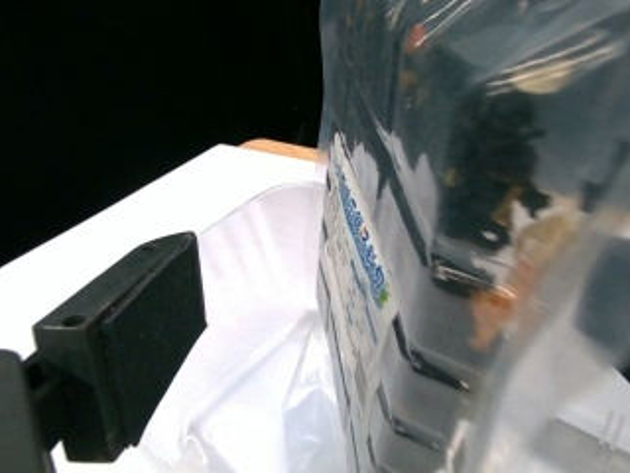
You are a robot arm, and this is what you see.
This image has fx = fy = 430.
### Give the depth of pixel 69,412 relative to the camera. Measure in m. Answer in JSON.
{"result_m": 0.067}

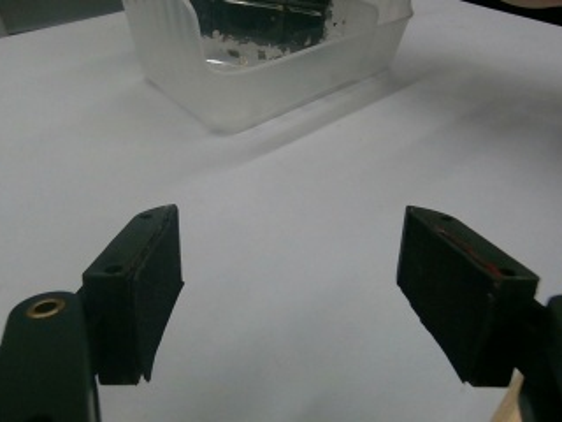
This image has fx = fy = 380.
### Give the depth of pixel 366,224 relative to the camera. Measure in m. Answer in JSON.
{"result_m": 0.233}

